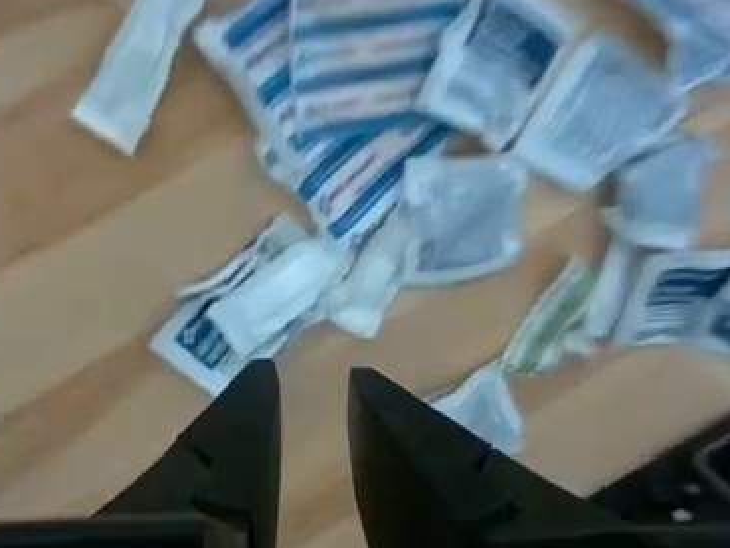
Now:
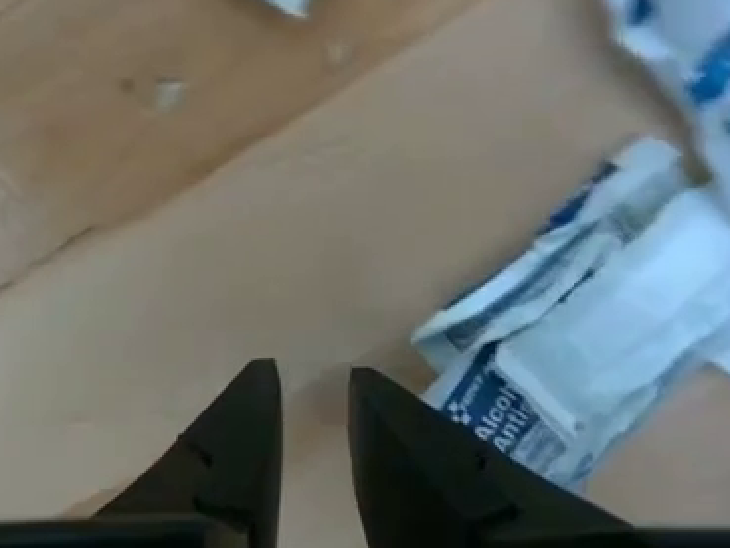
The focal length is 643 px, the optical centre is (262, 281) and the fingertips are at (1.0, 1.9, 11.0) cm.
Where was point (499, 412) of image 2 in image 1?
[209, 341]
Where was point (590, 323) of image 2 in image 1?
[253, 297]
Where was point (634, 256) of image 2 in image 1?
[275, 266]
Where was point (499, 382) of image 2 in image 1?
[210, 325]
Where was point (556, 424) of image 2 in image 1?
[240, 350]
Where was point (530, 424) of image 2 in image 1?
[226, 350]
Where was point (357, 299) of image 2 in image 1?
[152, 278]
